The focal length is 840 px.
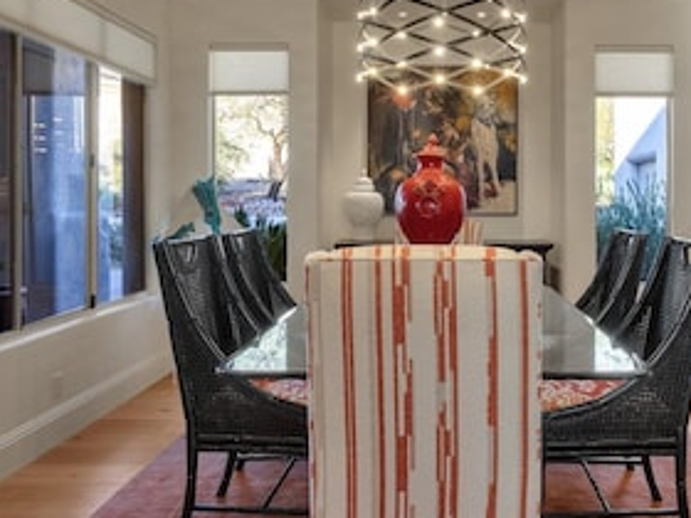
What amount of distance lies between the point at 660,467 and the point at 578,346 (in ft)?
4.80

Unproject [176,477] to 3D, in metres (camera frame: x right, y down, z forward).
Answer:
(-0.69, 0.91, 3.72)

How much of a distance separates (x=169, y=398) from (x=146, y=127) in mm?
1746

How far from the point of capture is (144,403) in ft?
16.7

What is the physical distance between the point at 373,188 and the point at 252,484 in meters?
3.04

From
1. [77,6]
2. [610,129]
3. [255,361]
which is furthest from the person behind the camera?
[610,129]

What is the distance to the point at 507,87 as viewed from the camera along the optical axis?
241 inches

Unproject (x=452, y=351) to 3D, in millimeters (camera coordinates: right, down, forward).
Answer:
(232, 195, 1770)

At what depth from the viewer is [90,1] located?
4.59 meters

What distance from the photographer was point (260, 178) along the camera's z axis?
5994 mm

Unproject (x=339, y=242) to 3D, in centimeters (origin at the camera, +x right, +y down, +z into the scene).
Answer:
(-2, -12, 606)

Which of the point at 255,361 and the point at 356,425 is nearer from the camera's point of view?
the point at 356,425

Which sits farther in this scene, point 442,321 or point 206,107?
point 206,107

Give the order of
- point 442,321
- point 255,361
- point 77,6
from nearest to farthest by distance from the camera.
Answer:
point 442,321 < point 255,361 < point 77,6

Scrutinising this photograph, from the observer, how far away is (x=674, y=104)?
18.0 ft

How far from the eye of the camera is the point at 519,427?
1.79 m

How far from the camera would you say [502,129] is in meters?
6.15

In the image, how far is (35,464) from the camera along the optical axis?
3990 mm

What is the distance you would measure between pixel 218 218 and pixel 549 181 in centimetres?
240

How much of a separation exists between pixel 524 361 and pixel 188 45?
15.3 ft

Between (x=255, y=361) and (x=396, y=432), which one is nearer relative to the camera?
(x=396, y=432)

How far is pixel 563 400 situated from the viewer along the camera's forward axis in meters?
2.70

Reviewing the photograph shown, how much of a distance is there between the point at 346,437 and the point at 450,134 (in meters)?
4.63
